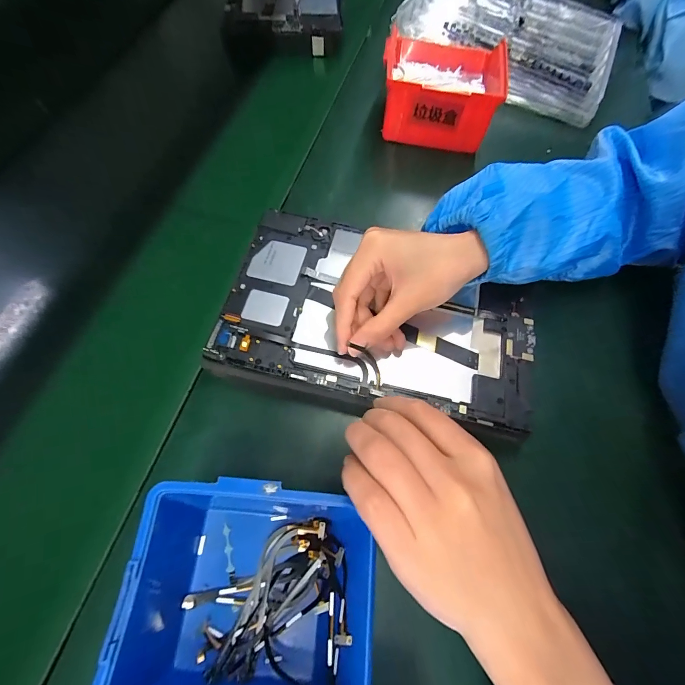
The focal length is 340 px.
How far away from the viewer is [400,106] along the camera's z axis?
355 mm

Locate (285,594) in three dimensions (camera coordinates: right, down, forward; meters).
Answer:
(-0.036, 0.158, 0.210)

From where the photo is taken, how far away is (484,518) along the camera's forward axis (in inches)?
5.70

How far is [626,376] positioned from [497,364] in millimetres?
138

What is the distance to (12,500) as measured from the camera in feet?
0.843

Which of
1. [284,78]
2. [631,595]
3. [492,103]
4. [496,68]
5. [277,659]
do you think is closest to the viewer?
[277,659]

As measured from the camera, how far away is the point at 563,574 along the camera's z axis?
10.22 inches

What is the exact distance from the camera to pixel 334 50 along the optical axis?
18.37 inches

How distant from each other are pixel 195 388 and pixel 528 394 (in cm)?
30.8

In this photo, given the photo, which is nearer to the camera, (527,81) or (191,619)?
(191,619)

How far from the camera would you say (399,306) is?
232mm

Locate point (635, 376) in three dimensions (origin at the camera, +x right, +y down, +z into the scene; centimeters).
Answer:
(25.6, 2.9, 29.4)

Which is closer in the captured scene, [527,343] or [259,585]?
[259,585]

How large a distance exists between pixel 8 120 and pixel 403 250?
0.646 m

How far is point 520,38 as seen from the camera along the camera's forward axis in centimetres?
44.8

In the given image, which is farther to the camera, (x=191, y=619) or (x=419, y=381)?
(x=419, y=381)

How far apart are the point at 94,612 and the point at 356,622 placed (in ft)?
0.545

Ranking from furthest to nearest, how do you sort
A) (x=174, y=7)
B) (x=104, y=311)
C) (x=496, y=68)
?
(x=174, y=7) > (x=496, y=68) > (x=104, y=311)

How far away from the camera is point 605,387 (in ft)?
0.996

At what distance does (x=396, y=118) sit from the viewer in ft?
1.212

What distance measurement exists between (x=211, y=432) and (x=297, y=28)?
52.5 centimetres

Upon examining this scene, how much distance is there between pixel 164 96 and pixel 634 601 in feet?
2.820

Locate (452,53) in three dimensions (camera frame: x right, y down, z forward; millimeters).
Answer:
(134, -352, 410)
